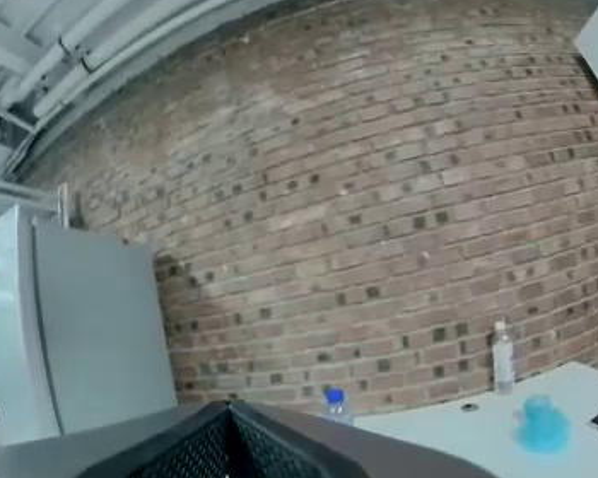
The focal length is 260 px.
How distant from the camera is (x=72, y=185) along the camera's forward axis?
1.14 m

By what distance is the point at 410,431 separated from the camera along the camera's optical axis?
630 millimetres

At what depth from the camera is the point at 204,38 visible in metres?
1.14

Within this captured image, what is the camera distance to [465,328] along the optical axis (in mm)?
782

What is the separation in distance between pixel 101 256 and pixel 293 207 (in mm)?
657

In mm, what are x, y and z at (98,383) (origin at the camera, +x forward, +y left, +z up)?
(483, 519, -382)

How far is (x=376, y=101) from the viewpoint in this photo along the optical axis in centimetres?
94.5

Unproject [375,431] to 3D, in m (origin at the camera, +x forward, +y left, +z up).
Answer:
(0.671, -0.260, -0.559)

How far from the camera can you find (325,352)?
0.83 meters

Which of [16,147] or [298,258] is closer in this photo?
[298,258]

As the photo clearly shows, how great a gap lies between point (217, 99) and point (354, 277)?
3.015ft

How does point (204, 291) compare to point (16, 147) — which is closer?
point (204, 291)

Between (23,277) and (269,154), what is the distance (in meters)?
0.87

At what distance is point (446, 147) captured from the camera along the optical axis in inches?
34.83

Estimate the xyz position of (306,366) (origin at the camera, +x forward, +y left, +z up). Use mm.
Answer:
(824, -40, -425)

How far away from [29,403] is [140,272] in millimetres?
568

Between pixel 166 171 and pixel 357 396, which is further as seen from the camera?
pixel 166 171

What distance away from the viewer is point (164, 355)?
2.646 ft

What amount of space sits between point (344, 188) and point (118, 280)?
812 millimetres

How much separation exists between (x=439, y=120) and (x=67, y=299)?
1.30 m

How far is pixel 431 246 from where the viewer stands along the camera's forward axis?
84.1 centimetres
